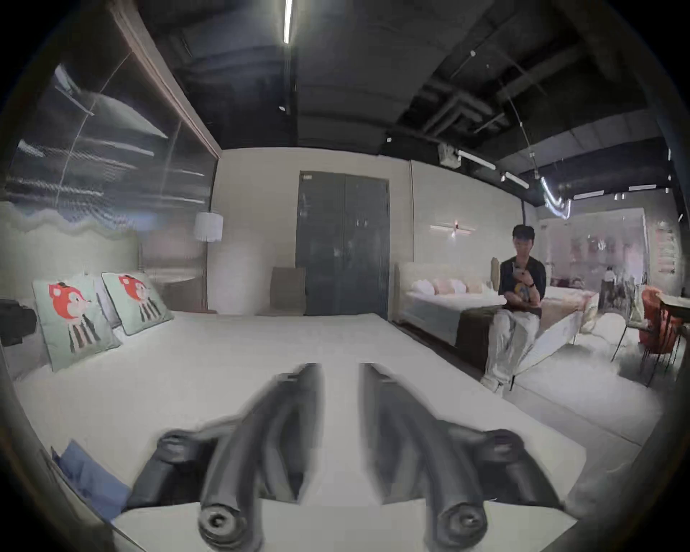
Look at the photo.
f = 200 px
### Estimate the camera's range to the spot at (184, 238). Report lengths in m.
1.94 m

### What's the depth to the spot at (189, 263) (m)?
2.07 m

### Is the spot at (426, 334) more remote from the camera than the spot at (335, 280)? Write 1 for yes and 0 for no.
0

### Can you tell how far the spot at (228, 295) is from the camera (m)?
2.65 m

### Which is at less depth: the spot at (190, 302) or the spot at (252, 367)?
the spot at (252, 367)

